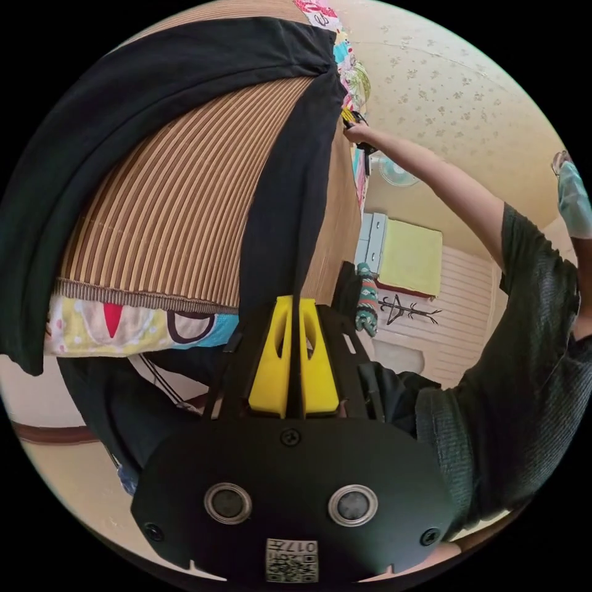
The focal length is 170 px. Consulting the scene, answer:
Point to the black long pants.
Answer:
(148, 80)

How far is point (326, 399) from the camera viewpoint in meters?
0.062

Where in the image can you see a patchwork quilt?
(135,317)

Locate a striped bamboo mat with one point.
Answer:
(185,209)

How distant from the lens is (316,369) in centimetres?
7.4
